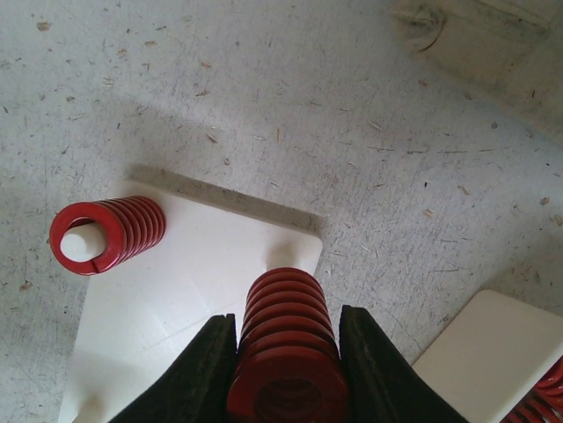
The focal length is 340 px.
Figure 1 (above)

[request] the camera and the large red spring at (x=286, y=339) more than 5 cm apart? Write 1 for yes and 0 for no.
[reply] 1
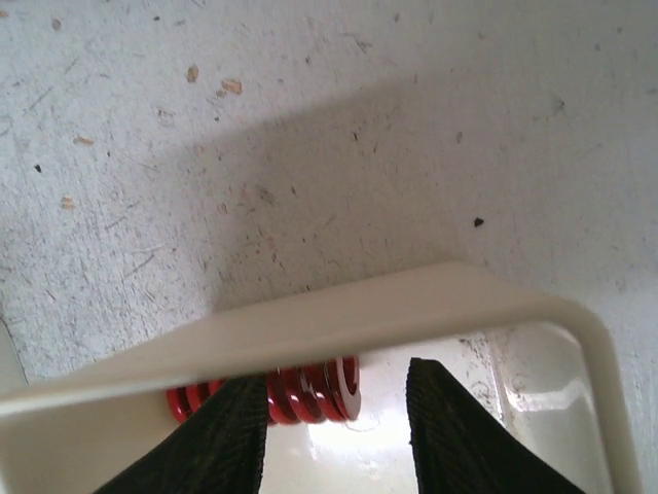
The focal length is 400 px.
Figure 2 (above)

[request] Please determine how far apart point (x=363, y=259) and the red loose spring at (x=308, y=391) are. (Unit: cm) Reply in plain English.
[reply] Approximately 4 cm.
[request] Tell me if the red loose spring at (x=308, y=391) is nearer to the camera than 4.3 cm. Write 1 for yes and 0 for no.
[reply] 0
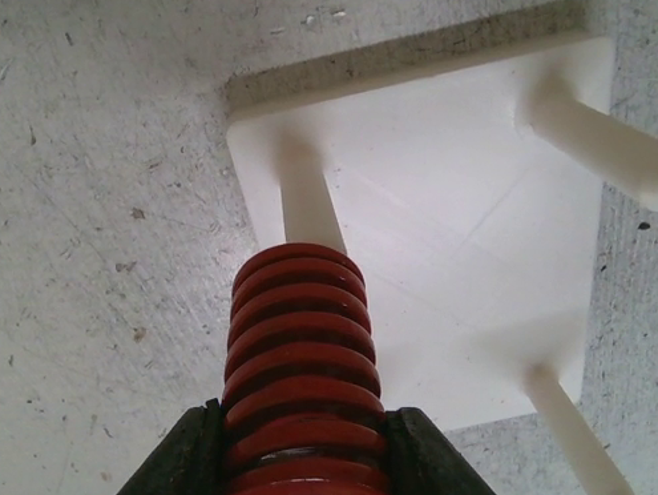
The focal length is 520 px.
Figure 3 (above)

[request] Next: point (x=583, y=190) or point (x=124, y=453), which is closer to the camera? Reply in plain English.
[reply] Point (x=583, y=190) is in front.
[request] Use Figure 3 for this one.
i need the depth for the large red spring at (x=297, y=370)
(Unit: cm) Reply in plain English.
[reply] Estimated at 9 cm.
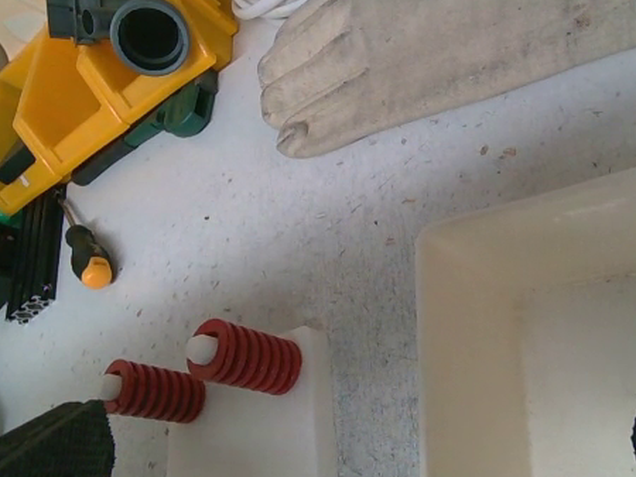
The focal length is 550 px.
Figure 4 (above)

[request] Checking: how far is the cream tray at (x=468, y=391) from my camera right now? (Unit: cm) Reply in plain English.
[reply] About 19 cm.
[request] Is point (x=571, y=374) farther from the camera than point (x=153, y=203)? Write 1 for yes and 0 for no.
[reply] 0
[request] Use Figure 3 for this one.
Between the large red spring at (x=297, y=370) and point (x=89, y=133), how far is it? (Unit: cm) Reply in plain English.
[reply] Estimated: 12 cm.
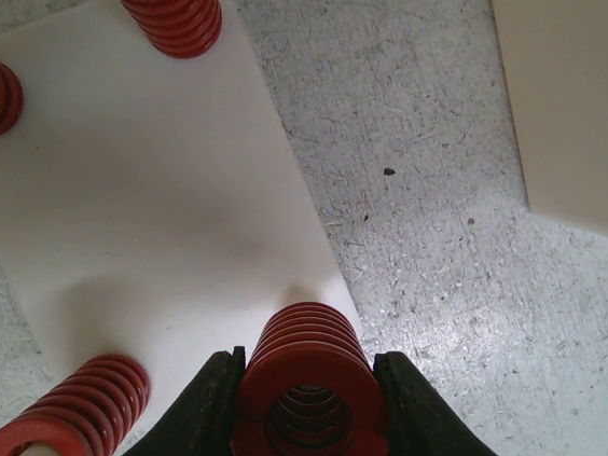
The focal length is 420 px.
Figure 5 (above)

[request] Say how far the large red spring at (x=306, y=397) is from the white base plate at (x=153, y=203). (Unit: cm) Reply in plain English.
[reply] The distance is about 10 cm.
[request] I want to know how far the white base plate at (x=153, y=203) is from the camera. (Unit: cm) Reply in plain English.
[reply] About 16 cm.
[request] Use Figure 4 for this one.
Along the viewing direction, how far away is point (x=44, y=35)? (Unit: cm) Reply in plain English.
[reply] Point (x=44, y=35) sits about 61 cm away.
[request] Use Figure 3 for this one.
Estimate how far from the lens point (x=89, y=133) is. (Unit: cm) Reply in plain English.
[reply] About 17 cm from the camera.
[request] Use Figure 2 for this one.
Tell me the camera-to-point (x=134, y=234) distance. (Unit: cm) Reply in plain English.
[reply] 14 cm, roughly.
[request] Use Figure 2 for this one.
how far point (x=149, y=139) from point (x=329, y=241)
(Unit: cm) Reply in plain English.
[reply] Looks like 7 cm.
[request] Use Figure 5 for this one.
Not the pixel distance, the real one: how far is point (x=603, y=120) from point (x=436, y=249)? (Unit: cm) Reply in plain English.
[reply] That's roughly 8 cm.
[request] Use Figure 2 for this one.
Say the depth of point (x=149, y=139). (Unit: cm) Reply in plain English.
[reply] Around 14 cm.
